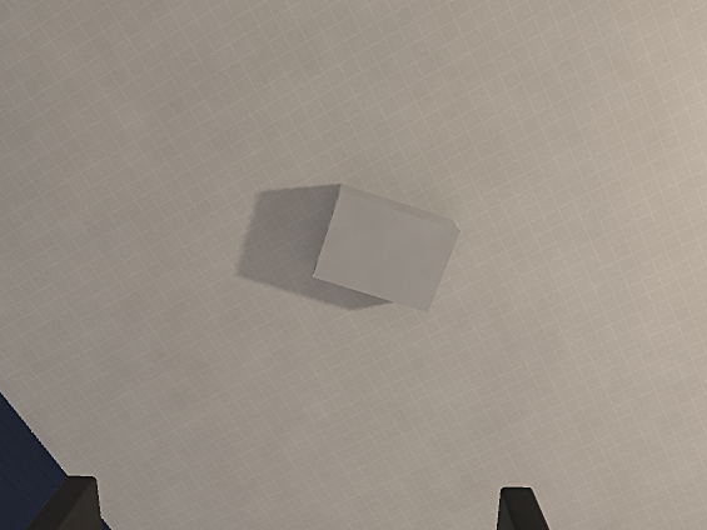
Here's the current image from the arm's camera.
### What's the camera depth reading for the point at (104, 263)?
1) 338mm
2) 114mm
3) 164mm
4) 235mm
1

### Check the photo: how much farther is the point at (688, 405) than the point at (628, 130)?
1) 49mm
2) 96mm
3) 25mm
1

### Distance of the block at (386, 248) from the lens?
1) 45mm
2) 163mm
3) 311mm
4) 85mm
3

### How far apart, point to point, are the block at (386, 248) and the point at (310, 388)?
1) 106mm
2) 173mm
1

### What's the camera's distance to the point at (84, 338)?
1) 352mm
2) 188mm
1

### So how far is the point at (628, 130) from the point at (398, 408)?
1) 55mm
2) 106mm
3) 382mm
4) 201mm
4

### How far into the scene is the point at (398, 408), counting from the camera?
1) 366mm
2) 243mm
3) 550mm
1

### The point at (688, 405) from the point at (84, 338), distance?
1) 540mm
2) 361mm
2

